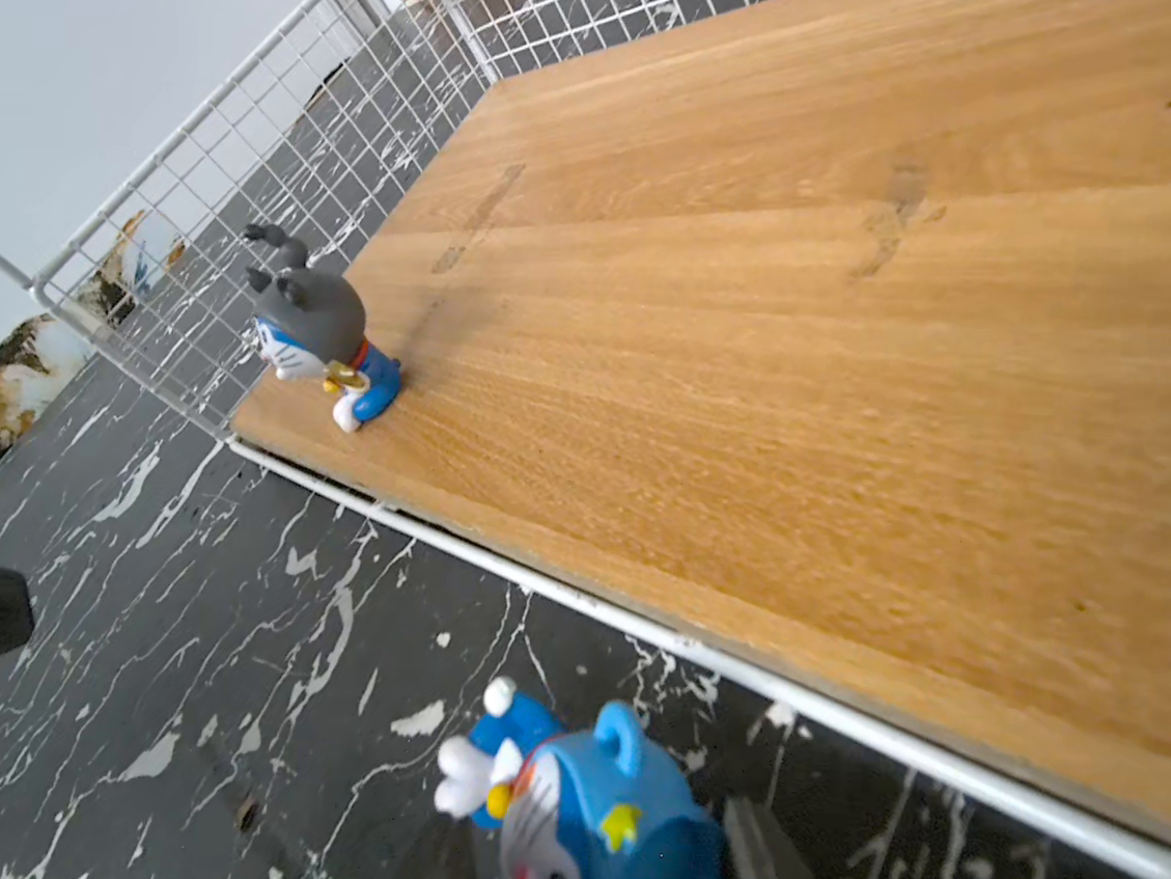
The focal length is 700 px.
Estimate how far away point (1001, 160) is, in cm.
13.9
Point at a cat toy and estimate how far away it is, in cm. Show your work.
Position in the image: (308, 305)
Edges: (273, 370), (347, 281)
Size in the image = √((347 - 273)² + (370 - 281)²) = 116 px
Physical size ≈ 2.9 cm
Depth = focal length × physical size / size in the image = 700 × 2.9 / 116 = 17.5 cm
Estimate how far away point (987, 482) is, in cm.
10.5
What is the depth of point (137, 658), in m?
0.224
